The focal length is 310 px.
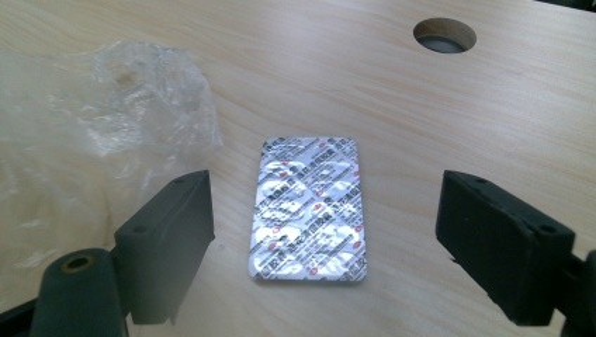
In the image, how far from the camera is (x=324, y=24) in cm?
27.1

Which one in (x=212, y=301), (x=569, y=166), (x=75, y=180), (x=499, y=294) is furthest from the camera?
(x=569, y=166)

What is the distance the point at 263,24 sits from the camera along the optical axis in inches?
10.84

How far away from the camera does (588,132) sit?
0.192 metres

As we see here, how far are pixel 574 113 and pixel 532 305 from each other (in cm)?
20.1

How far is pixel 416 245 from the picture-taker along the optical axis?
6.25 inches

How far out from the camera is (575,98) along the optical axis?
0.208 m

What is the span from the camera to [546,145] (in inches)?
7.42

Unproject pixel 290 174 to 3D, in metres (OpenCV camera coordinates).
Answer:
(-0.004, 0.004, 0.176)

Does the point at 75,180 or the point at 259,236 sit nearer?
the point at 75,180

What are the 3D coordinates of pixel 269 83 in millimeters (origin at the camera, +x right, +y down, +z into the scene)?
(-21, -64, 232)

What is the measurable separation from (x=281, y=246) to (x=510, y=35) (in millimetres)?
254

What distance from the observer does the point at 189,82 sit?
0.207 metres

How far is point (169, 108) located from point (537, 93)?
0.799 ft

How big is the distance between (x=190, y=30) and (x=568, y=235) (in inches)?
11.73

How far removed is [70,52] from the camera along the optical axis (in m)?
0.267

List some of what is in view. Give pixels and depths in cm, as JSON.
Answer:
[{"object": "silver blister pack", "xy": [309, 211], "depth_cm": 16.3}]

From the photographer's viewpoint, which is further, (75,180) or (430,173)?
(430,173)
